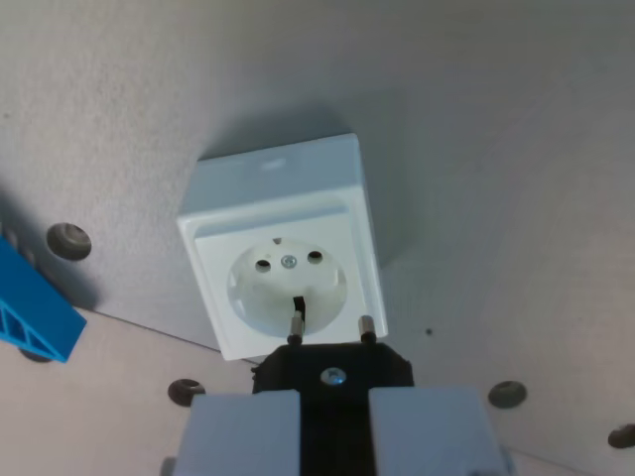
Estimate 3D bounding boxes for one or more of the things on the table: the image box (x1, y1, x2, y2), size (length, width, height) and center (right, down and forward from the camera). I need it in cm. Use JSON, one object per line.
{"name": "white power socket", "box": [178, 134, 387, 360], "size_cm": [5.8, 5.8, 4.9], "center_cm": [-0.9, 0.2, 21.9]}

